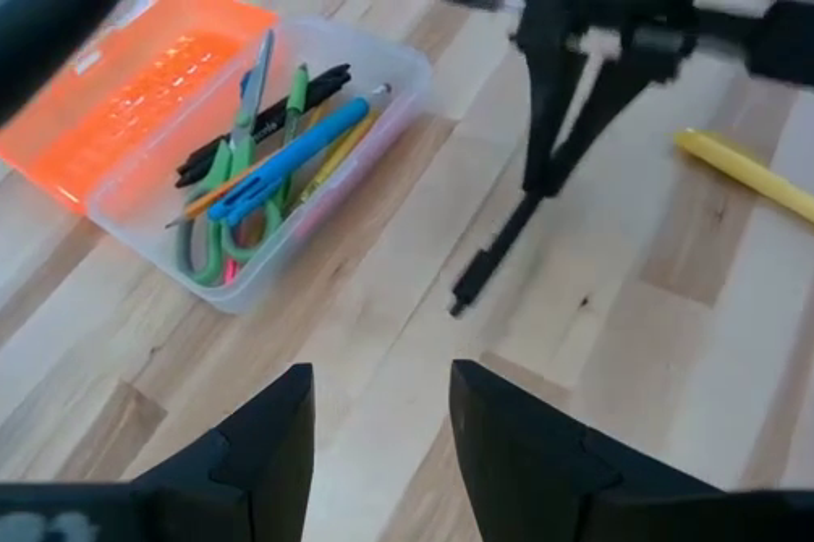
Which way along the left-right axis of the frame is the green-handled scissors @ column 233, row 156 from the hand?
Left
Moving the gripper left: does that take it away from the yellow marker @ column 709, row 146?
Yep
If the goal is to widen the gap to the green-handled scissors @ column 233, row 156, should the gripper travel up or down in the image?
Down
